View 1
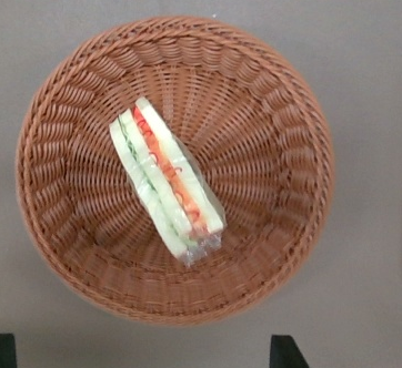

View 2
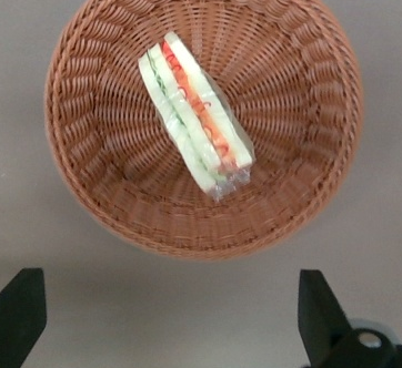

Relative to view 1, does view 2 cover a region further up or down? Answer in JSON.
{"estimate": "down"}
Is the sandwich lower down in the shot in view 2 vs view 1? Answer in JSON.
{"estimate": "no"}
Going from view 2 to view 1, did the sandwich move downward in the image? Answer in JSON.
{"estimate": "yes"}
